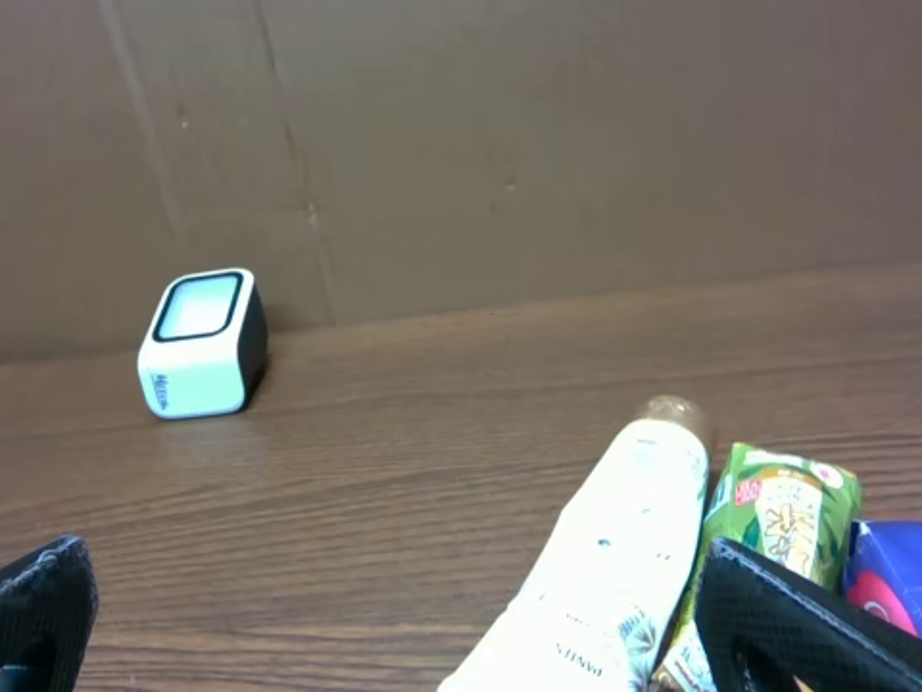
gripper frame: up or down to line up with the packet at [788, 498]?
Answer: The gripper should go down.
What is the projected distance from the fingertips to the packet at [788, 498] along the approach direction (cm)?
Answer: Estimated 14.4cm.
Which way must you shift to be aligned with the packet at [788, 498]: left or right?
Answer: Right for the packet at [788, 498].
